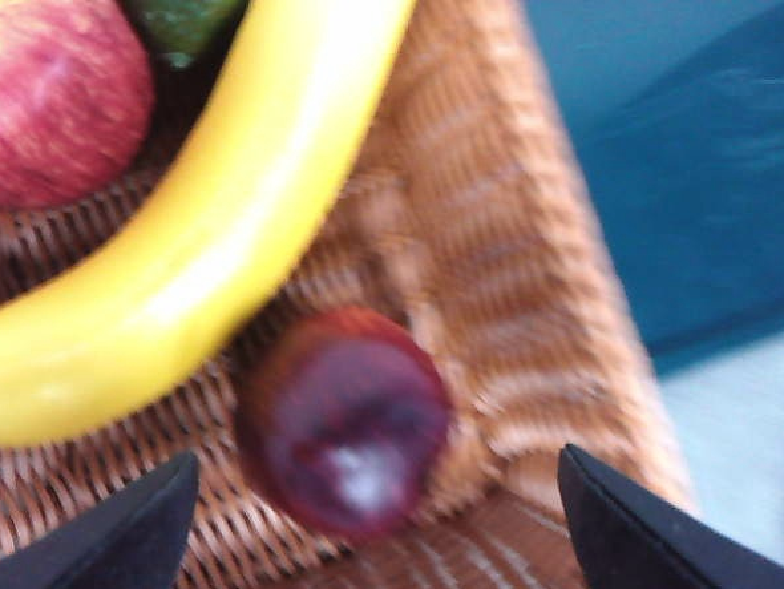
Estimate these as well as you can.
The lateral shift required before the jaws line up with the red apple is 3.1 inches to the left.
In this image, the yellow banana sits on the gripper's left.
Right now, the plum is 1.0 inches from the gripper tips.
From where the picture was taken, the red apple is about 5.5 inches away.
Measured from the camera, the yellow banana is 6.2 inches away.
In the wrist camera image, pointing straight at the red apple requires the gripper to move up.
